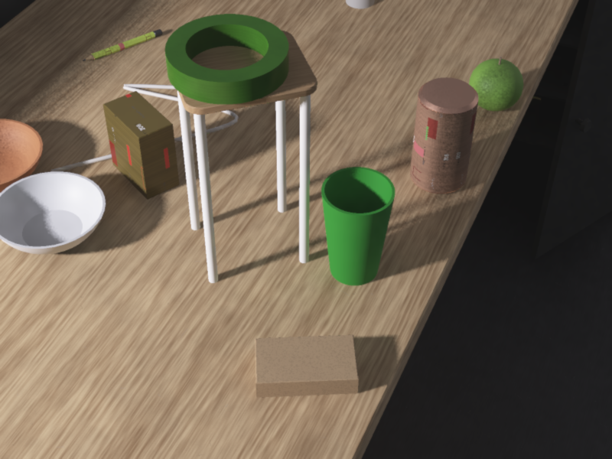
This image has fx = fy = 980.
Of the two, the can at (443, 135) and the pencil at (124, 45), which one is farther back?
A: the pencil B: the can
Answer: A
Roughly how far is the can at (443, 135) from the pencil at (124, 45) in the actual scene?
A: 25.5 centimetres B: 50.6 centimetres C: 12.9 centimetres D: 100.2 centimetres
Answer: B
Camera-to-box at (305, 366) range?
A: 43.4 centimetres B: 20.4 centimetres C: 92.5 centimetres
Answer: C
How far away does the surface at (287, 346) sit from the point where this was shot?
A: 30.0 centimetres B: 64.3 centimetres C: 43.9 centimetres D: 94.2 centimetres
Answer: D
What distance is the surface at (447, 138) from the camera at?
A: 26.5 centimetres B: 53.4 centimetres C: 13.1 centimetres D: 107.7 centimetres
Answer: D
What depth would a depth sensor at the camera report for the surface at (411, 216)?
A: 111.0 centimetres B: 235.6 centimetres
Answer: A
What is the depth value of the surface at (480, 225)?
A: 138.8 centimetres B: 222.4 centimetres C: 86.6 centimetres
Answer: B
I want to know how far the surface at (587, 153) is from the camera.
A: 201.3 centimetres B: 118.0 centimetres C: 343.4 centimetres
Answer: A
